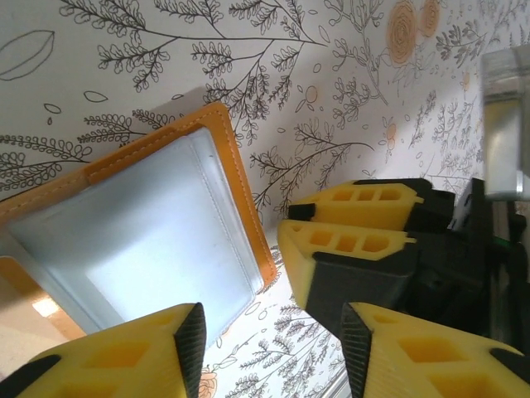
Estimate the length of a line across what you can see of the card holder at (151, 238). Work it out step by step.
Physical size ≈ 8.6 cm
Edges: (53, 298), (251, 204)
Apparent size = sqrt((251 - 53)^2 + (298 - 204)^2) = 219 px
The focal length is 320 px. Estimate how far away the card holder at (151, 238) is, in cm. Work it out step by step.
Depth = focal length * physical size / apparent size = 320 * 8.6 / 219 = 12.6 cm
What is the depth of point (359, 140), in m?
0.214
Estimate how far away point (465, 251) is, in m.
0.117
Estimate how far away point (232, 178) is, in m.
0.144
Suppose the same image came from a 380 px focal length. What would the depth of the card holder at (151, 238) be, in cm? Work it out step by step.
Depth = focal length * physical size / apparent size = 380 * 8.6 / 219 = 14.9 cm
